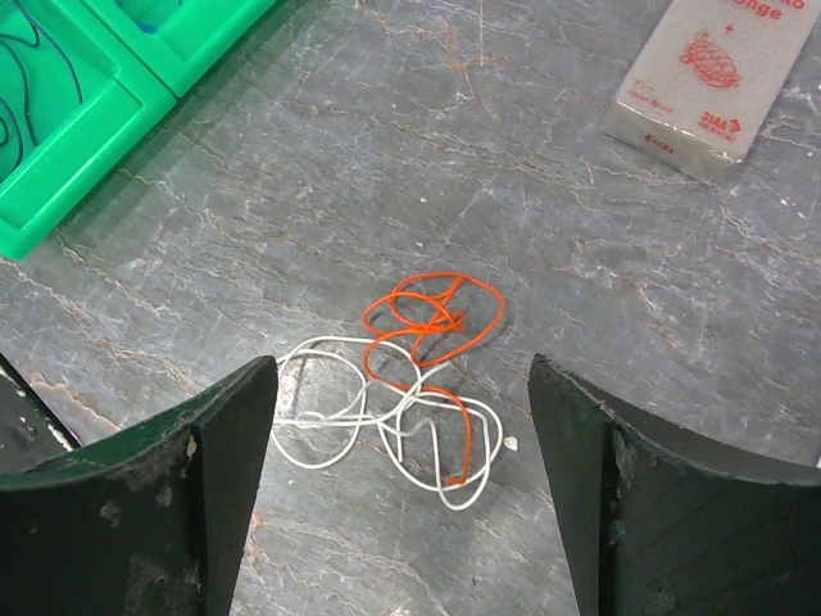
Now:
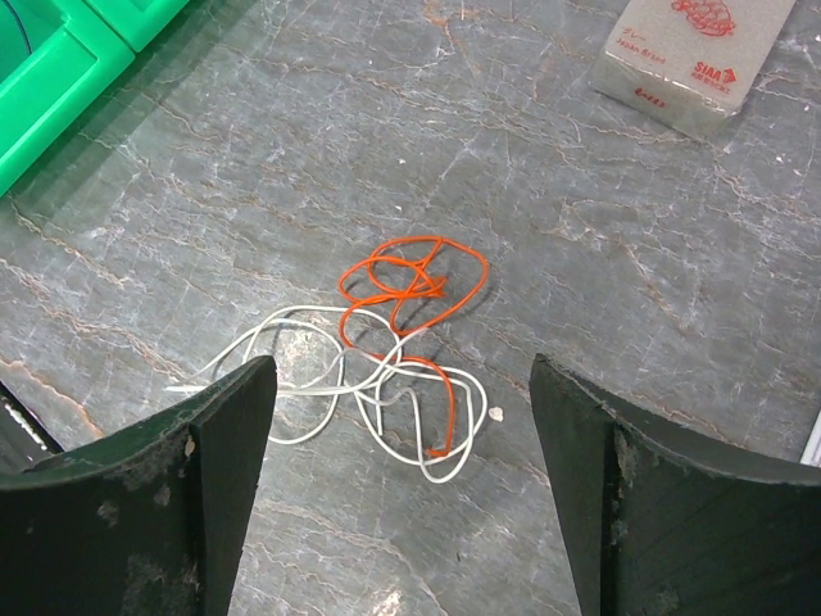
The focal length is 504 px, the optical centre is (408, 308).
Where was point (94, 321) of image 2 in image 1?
[132, 347]
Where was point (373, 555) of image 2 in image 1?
[393, 576]
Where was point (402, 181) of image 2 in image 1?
[423, 219]
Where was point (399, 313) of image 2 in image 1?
[420, 345]
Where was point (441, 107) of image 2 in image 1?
[461, 148]
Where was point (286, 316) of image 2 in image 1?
[312, 346]
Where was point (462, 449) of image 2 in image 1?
[479, 477]
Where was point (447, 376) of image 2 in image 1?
[464, 406]
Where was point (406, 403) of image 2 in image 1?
[425, 431]
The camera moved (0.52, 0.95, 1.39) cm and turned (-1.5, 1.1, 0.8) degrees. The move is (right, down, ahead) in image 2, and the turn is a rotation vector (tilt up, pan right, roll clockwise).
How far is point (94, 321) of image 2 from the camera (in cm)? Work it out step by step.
In image 1: (132, 347)
Lens distortion: small
With the camera's turn undone = (132, 347) rotated by (1.5, -1.1, -0.8) degrees = (120, 338)
Disparity in x = 120 - 94 = 26 px
Pixels from centre = 120 - 408 = -288 px
Depth = (focal length * move right - pixels from centre * move ahead) / disparity = (504 * 0.52 - (-288) * 1.39) / 26 = (262.08 - (-400.32)) / 26 = 662.4 / 26 = 25.5 cm
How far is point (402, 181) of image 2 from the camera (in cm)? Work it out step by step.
In image 1: (423, 219)
Lens distortion: small
With the camera's turn undone = (423, 219) rotated by (1.5, -1.1, -0.8) degrees = (412, 205)
Disparity in y = 205 - 181 = 24 px
Pixels from centre = 205 - 308 = -103 px
Depth = (focal length * move down - pixels from centre * move ahead) / disparity = (504 * 0.95 - (-103) * 1.39) / 24 = (478.8 - (-143.17)) / 24 = 621.97 / 24 = 25.9 cm
